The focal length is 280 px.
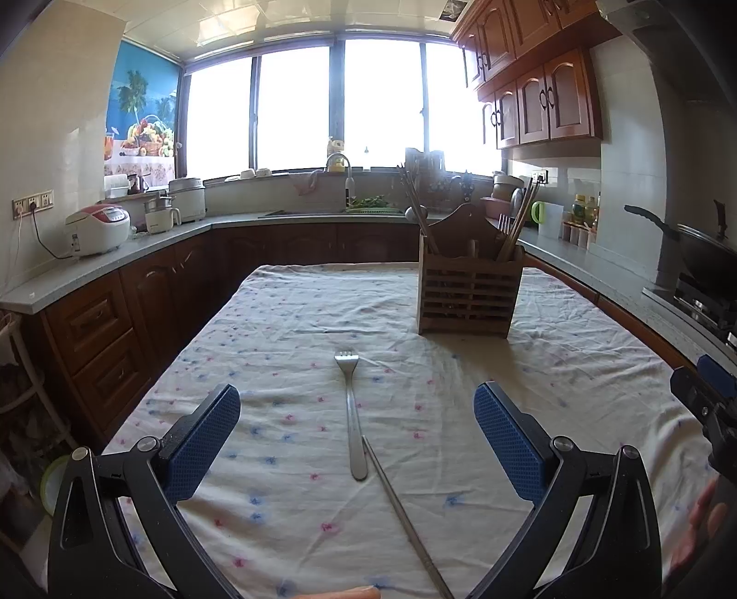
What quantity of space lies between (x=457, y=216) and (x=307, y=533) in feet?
1.37

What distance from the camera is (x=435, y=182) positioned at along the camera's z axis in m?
1.58

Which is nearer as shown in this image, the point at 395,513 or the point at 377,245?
the point at 395,513

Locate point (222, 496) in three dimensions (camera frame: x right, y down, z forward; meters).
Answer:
(-0.099, 0.145, 0.160)

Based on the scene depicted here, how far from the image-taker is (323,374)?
30.9 cm

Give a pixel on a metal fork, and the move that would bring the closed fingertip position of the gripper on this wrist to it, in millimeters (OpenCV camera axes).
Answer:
[351,410], offset (-2, 69, 128)

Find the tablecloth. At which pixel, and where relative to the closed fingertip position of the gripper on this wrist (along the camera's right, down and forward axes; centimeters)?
(576,369), offset (29.8, 5.5, 15.8)

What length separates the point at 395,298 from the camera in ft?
1.68

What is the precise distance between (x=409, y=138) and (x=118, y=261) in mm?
1953

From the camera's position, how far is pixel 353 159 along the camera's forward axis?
1.83 metres

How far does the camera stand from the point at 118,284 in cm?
74.4

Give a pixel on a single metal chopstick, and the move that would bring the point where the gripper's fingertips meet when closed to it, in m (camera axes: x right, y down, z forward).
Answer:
(406, 512), offset (0.036, 0.112, 0.026)

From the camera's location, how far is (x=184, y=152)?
1.83 m

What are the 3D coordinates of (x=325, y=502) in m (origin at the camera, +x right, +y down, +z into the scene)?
(-0.021, 0.143, 0.166)

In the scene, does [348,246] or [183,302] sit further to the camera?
[348,246]

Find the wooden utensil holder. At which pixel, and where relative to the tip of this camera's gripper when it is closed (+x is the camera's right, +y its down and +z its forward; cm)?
(468, 295), offset (15.5, -4.4, 23.6)

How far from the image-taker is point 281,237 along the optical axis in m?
1.40

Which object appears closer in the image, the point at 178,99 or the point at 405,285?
the point at 405,285

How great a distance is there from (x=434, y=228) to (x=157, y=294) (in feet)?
3.63

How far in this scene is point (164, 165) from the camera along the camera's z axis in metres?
1.66

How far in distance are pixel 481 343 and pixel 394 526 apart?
0.28 metres
